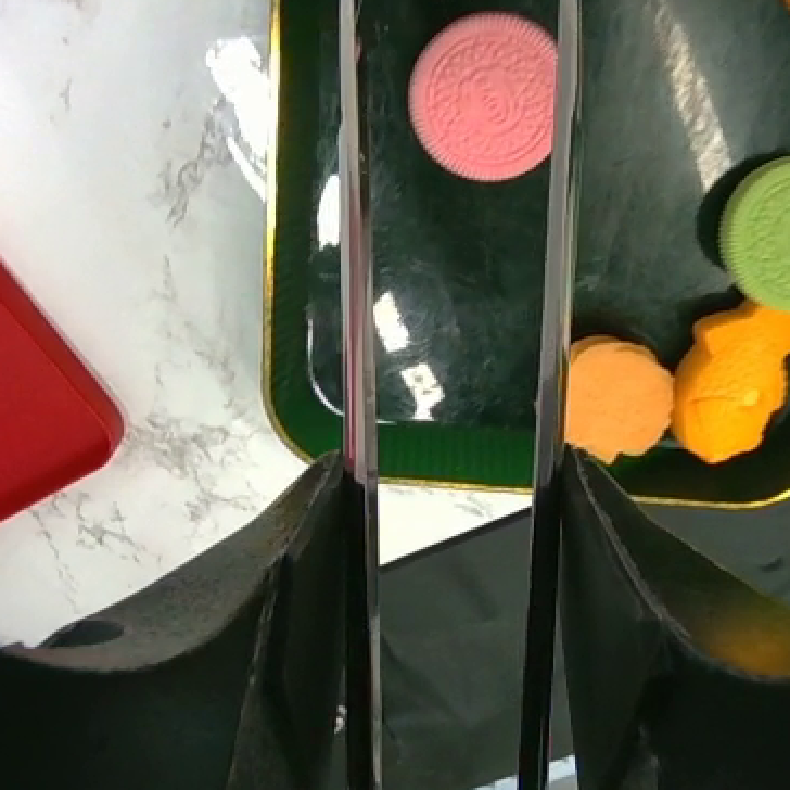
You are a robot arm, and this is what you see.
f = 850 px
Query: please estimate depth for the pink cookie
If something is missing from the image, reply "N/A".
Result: 23.2 centimetres.
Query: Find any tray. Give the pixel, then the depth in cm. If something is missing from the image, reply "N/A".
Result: [276, 278], 24.0 centimetres
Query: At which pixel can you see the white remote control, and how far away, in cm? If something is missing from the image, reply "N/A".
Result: N/A
